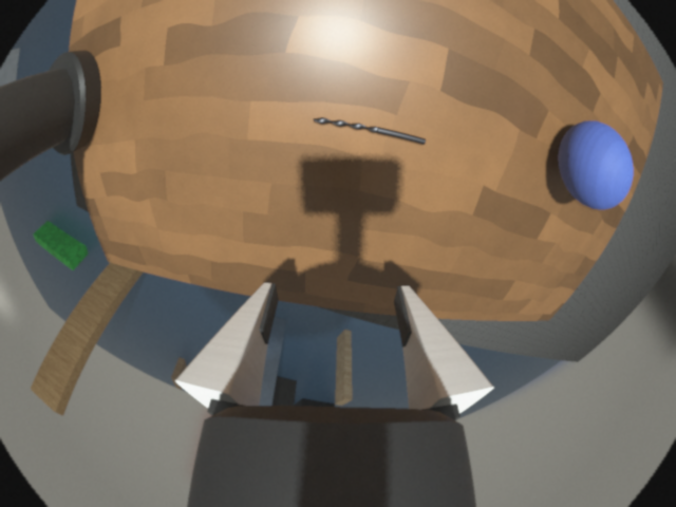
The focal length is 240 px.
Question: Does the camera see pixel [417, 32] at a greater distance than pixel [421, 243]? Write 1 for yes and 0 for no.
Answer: 0

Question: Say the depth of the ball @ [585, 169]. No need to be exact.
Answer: 79 mm.

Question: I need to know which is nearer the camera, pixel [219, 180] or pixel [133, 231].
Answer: Pixel [219, 180].

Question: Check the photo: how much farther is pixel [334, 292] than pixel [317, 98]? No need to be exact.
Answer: 88 mm.

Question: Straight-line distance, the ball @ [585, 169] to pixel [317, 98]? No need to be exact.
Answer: 162 mm.

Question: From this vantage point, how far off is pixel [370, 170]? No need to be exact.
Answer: 134 mm.

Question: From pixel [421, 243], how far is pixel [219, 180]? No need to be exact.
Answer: 146 mm.

